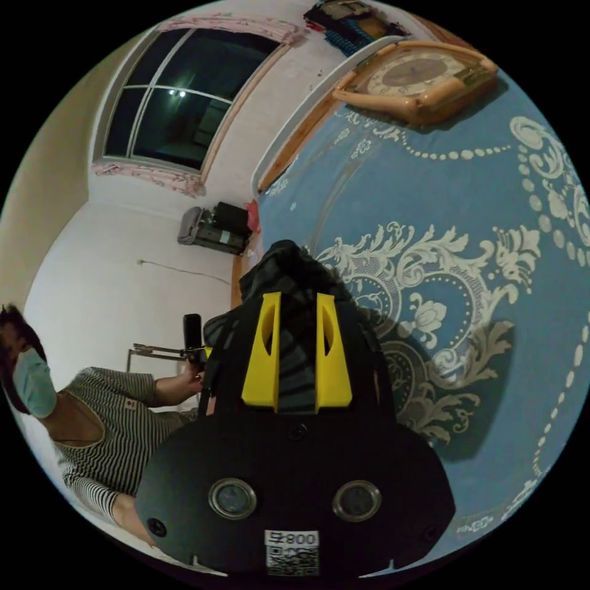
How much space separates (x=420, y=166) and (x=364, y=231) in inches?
5.74

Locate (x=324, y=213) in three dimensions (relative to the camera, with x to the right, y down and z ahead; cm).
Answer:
(6.0, -18.8, 34.6)

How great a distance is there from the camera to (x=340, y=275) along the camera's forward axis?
289 mm

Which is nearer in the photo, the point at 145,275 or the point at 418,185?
the point at 418,185

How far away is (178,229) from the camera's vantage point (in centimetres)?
246.0

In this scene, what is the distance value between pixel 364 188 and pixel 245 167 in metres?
2.759

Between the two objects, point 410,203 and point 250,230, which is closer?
point 410,203

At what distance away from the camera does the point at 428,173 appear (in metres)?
0.164

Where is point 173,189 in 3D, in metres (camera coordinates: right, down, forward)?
(-2.000, -1.785, 2.017)

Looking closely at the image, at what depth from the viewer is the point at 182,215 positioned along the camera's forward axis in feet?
8.243

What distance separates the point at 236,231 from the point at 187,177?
1.239 meters

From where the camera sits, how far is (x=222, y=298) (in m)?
2.438

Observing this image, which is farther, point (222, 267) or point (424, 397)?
point (222, 267)

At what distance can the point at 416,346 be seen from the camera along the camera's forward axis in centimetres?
17.1

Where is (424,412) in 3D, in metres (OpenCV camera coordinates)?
(0.150, 0.131, 0.141)

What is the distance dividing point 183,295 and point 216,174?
6.307 feet

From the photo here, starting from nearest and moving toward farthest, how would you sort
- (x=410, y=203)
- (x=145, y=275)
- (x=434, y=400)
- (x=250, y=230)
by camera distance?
(x=434, y=400) → (x=410, y=203) → (x=145, y=275) → (x=250, y=230)

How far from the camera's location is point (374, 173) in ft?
0.801

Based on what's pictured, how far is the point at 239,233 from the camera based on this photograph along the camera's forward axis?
8.694 ft

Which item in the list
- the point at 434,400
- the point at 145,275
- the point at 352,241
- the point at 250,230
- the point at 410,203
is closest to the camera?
the point at 434,400

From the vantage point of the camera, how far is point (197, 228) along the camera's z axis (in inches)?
90.50

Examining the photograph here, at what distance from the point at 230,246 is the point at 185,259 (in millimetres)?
766

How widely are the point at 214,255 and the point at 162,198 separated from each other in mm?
1435
